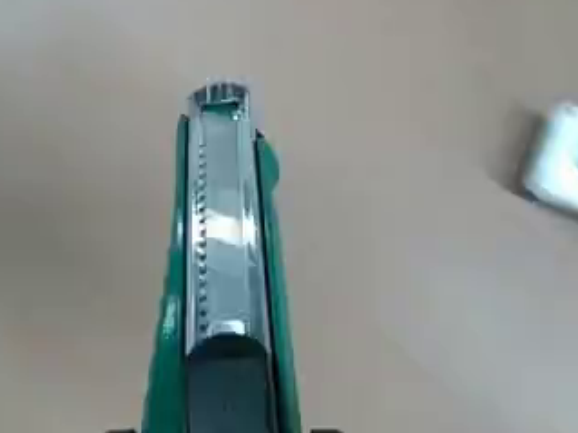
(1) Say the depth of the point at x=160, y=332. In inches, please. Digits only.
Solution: 6.3
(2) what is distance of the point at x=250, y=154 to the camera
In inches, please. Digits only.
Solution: 7.5
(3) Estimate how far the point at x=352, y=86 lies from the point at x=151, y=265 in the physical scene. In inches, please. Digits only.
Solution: 9.5
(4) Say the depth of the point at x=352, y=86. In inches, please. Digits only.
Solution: 24.8
